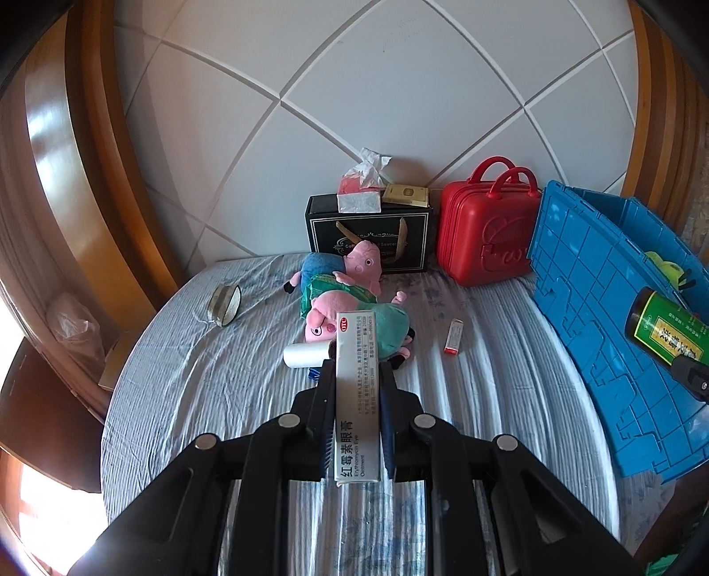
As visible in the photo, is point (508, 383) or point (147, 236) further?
point (147, 236)

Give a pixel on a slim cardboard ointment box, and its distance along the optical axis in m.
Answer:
(357,399), 0.098 m

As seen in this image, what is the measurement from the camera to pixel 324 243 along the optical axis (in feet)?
2.01

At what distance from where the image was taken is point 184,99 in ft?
1.45

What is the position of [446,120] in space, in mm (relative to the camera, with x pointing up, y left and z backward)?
(426, -220, -516)

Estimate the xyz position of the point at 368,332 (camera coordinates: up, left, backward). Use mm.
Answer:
(-14, -6, -114)

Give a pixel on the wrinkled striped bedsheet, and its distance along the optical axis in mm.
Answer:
[186, 381], 478 mm

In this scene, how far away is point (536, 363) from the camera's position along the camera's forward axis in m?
0.46

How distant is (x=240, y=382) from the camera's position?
0.49 m

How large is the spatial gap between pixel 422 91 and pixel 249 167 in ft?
1.52

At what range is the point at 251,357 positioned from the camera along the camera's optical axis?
52.8cm

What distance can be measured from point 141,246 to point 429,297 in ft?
2.70

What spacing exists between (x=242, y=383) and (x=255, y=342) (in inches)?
4.03

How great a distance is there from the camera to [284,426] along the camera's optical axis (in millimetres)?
69

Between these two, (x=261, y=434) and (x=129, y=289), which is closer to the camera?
(x=261, y=434)

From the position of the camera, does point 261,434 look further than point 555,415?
No

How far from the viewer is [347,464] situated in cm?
9.4

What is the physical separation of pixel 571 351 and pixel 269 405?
629 millimetres

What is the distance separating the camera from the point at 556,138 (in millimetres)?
493
